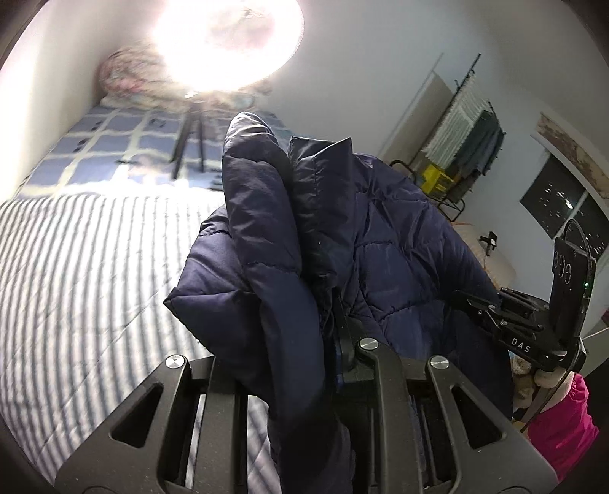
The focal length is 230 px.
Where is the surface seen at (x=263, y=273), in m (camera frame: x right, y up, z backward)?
(-0.014, -0.011, -0.083)

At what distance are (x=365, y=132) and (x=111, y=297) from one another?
178.0 cm

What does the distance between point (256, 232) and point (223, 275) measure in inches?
0.88

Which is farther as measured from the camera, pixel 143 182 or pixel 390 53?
pixel 390 53

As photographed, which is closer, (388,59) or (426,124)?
(388,59)

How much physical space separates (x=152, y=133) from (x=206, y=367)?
0.78m

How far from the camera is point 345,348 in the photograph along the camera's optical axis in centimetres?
8.0

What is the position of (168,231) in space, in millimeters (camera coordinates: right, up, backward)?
(-246, 18, -388)

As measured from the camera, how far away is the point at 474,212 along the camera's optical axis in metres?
2.57

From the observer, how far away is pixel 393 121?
1594 mm

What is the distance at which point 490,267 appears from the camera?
136.6 cm

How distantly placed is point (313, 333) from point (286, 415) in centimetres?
3.3

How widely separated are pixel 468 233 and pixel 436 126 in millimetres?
1014

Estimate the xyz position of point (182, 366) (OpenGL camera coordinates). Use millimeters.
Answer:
(-41, -43, -65)

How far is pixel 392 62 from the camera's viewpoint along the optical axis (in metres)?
1.19

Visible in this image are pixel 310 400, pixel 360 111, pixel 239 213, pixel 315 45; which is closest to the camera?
pixel 310 400

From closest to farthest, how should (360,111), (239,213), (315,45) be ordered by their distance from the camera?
(239,213) → (315,45) → (360,111)

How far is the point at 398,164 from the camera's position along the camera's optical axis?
1.94 metres

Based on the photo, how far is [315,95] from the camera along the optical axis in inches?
49.88

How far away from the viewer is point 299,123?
1.38 m

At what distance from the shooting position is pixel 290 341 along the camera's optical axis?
0.07 metres

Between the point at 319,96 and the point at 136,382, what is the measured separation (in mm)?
1551

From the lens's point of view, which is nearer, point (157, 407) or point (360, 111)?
point (157, 407)
